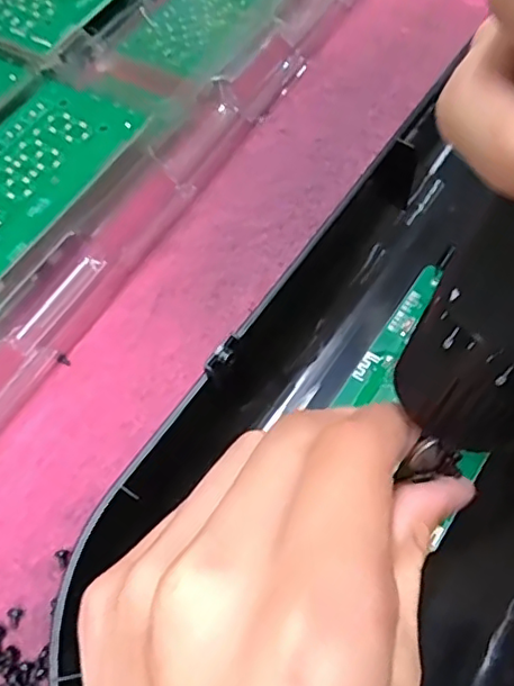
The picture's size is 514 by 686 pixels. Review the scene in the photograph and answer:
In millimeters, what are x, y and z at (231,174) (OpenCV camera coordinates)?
(-12, -80, 316)

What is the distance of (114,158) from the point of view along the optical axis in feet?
0.969

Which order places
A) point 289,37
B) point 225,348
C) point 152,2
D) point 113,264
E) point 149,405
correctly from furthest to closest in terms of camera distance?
point 152,2 > point 289,37 > point 113,264 > point 149,405 > point 225,348

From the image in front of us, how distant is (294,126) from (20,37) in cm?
14.1

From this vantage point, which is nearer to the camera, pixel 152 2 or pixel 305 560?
pixel 305 560

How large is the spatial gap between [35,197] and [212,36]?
13.4cm

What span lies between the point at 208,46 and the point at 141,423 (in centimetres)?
20.2

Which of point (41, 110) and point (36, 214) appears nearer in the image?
point (36, 214)

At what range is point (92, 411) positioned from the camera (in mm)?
265

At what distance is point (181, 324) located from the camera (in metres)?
0.280

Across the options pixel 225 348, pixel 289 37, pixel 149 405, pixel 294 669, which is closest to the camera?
pixel 294 669

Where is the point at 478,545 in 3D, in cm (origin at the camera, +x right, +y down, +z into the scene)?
(8.2, 7.5, 23.1)

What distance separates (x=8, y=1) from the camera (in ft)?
1.157

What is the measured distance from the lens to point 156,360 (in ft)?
0.896

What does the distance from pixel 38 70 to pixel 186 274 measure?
0.423 feet

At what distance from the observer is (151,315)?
11.17 inches

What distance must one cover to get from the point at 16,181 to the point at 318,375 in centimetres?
15.5

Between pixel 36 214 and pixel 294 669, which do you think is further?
pixel 36 214

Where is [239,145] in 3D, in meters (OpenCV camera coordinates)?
(-0.008, -0.096, 0.323)

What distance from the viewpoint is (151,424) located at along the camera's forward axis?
0.260m

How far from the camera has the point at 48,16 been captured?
13.50 inches

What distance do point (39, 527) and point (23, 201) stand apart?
135 millimetres

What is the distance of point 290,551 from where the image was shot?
0.383ft
